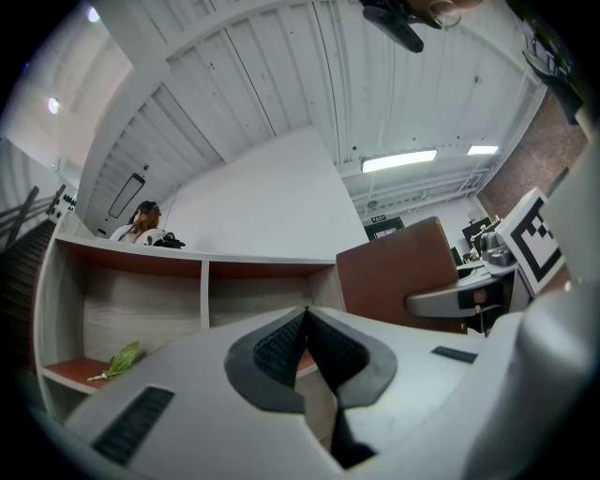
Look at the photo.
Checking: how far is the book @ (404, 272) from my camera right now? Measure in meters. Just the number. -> 0.15
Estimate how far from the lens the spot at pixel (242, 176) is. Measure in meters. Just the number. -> 1.19
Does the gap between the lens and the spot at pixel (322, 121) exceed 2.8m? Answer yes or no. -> No
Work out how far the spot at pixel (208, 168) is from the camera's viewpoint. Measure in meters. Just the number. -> 1.52
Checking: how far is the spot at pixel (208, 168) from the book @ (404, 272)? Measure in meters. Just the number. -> 2.13
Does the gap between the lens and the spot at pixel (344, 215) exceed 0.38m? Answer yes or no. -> Yes
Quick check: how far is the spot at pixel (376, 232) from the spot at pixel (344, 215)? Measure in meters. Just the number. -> 3.11
